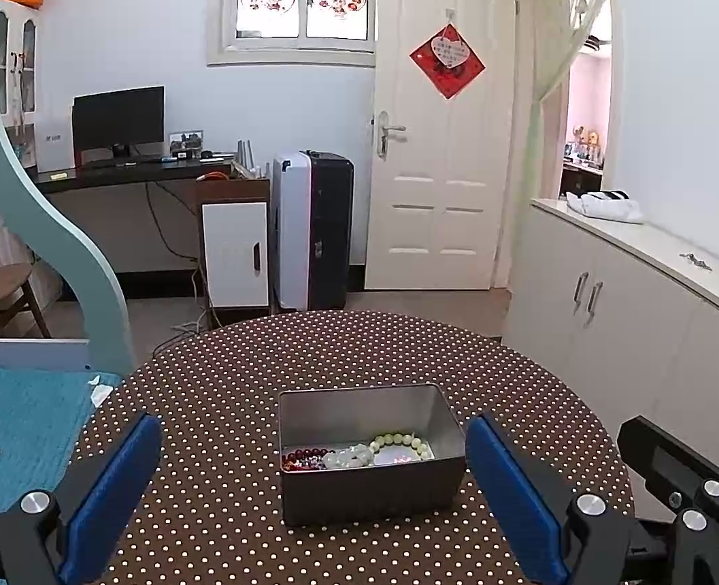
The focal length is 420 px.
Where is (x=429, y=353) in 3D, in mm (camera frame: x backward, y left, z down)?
(-549, -94, 81)

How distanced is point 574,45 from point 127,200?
8.667 feet

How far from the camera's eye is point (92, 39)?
5.219ft

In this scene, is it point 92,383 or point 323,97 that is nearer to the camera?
point 92,383

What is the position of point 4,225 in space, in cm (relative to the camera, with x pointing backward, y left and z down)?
(-149.2, 173.5, -35.1)

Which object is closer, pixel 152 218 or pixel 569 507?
pixel 569 507

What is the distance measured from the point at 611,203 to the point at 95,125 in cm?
236.5

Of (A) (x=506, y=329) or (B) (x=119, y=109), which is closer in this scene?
(A) (x=506, y=329)

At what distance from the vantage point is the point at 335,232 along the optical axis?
191.4cm

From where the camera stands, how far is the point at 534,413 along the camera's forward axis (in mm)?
441

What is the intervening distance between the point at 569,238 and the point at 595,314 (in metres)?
0.26

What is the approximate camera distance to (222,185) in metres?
1.56

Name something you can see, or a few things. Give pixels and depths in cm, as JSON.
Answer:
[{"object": "metal tin", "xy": [371, 500], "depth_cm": 28.6}]

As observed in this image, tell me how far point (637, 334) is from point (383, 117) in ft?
5.48

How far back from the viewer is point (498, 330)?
2.17 meters

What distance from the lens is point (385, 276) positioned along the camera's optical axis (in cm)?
247.8

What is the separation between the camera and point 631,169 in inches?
54.89

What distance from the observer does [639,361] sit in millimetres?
920
